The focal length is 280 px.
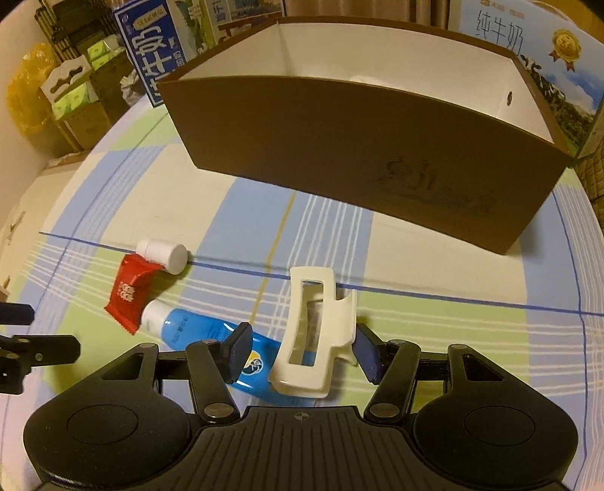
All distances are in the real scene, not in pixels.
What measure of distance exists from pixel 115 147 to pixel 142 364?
0.470 meters

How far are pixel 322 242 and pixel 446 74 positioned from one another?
301mm

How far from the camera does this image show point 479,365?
0.071 m

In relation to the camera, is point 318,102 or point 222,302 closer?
point 318,102

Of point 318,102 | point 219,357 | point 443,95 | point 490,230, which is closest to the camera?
point 219,357

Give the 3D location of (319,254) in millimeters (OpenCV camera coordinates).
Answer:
(15, -6, 228)

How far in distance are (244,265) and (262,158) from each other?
3.90 inches

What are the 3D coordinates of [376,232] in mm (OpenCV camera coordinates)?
(63, -25, 233)

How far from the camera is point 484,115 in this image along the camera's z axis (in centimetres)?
12.1

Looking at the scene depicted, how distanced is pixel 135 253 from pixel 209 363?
8.00 inches

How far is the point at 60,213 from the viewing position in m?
0.320

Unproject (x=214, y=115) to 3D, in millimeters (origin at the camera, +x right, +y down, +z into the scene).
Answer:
(-78, -130, 219)

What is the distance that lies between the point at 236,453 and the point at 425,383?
14.9cm

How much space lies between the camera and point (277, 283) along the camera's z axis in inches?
8.71

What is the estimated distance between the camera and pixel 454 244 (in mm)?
218

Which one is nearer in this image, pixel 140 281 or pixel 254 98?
pixel 254 98

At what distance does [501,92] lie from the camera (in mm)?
257

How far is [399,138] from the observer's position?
0.166 metres

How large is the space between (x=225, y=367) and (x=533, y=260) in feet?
0.874

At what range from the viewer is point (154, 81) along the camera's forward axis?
15.06 inches

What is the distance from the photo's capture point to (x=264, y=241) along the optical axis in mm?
242

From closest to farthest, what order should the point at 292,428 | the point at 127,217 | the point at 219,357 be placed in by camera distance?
the point at 292,428 < the point at 219,357 < the point at 127,217

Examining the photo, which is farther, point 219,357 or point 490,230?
point 490,230
